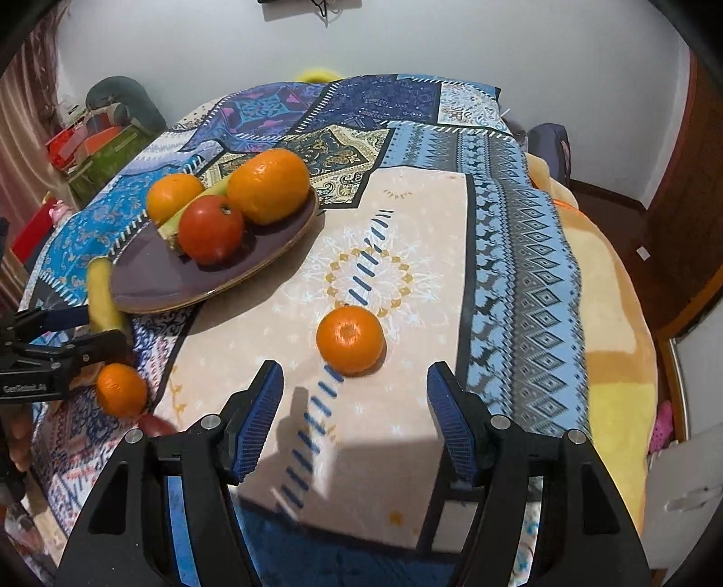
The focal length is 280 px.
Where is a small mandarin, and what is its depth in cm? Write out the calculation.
Pixel: (350, 339)
Edges: (334, 309), (367, 372)
Size in the image = √((367 - 334)² + (372 - 309)²) = 71 px
Physical size ≈ 3.6 cm
Depth = focal length · physical size / size in the image = 280 · 3.6 / 71 = 14.2 cm
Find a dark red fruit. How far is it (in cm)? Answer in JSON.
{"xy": [156, 425], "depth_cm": 11.4}
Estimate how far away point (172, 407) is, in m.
0.131
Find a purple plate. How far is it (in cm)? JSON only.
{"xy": [149, 276], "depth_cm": 18.8}
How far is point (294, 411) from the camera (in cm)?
13.2
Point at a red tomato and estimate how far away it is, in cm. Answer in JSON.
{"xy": [210, 230], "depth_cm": 15.9}
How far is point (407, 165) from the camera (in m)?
0.266
